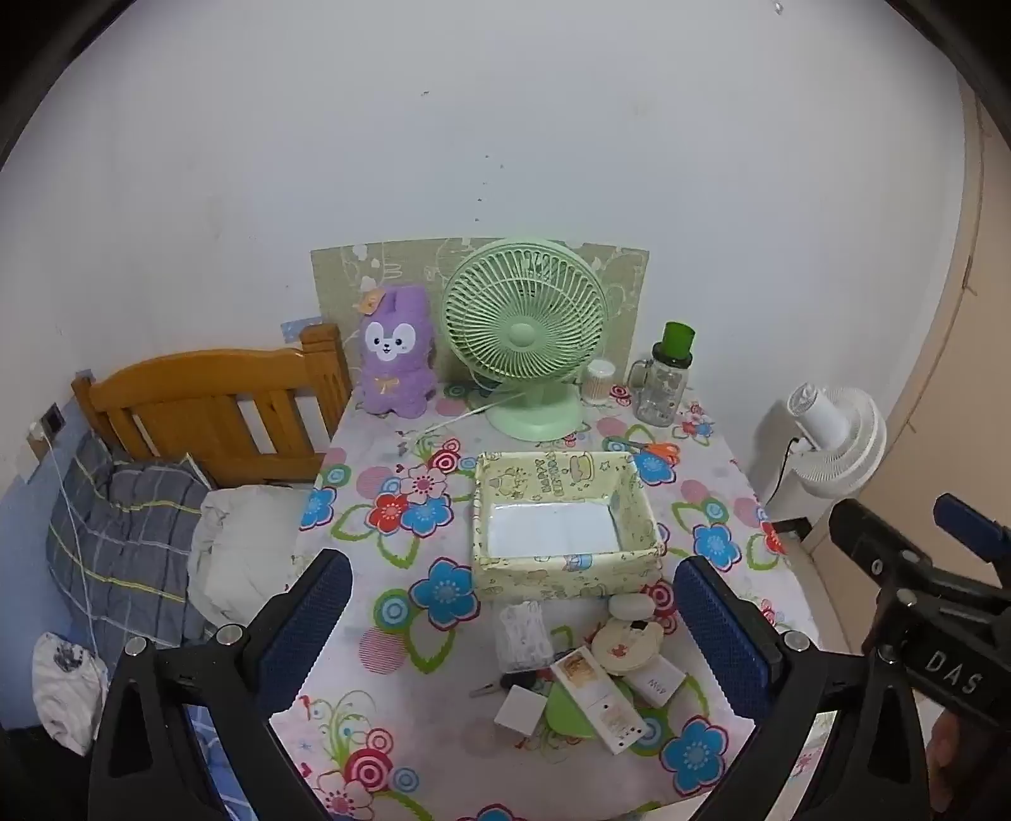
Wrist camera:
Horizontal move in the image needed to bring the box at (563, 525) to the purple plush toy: left.
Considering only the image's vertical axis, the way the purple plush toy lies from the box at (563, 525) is up.
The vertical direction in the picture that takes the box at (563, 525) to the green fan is up.
